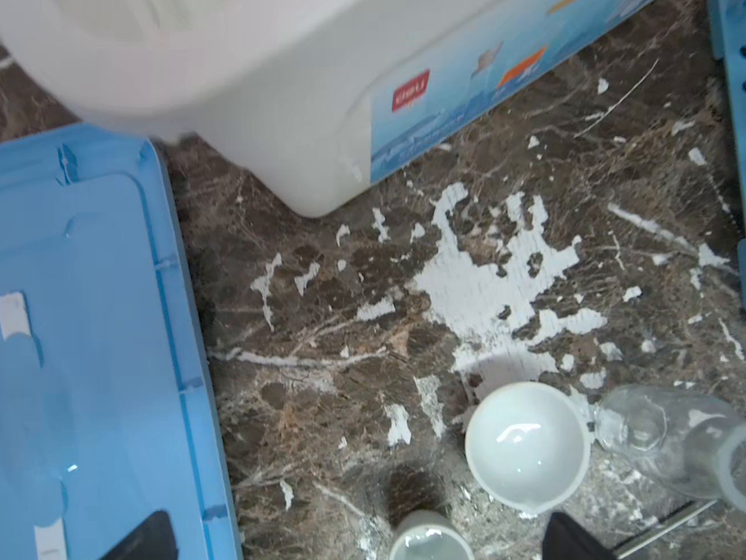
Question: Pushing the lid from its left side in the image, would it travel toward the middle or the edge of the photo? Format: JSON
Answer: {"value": "the middle"}

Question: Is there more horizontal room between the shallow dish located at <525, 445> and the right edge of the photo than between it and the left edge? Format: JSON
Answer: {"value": "no"}

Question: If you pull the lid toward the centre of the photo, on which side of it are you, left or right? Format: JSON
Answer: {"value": "right"}

